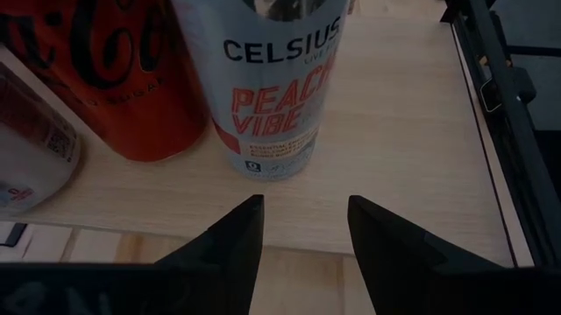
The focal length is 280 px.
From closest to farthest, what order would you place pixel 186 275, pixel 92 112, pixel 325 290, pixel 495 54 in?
pixel 186 275 < pixel 92 112 < pixel 495 54 < pixel 325 290

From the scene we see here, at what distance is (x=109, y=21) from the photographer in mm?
94

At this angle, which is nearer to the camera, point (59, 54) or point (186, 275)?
point (186, 275)

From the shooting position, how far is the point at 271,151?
13.6 cm

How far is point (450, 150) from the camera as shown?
0.600 ft

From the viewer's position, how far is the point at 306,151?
0.155 metres

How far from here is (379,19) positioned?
24.2 cm

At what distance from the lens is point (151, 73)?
0.391ft

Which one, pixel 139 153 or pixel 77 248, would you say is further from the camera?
pixel 77 248

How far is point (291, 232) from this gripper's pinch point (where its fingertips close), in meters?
0.052

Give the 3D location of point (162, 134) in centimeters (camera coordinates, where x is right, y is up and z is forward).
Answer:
(-6.3, 1.4, 15.0)

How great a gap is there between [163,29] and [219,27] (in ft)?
0.162

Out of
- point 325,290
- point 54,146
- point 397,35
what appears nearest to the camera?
point 54,146

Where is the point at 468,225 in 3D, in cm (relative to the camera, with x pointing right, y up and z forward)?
(10.6, -3.7, 16.0)

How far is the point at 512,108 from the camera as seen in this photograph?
0.513 ft

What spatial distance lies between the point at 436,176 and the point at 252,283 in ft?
0.456

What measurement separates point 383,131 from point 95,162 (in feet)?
0.609

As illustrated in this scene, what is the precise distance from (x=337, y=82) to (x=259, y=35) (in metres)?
0.143

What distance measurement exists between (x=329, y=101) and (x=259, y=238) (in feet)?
0.442

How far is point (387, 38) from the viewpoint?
23.2cm

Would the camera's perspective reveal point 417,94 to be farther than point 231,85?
Yes

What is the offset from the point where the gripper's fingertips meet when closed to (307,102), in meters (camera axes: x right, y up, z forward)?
(0.000, 0.041, 0.001)

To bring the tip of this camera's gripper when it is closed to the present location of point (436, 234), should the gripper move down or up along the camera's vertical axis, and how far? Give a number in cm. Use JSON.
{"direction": "down", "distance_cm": 2.2}

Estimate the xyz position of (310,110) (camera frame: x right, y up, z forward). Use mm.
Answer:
(12, 20, 118)

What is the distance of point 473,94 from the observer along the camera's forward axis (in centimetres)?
20.1

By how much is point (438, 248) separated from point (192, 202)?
0.133 meters

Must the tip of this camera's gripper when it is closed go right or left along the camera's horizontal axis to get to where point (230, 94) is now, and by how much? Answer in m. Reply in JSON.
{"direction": "left", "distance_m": 0.028}
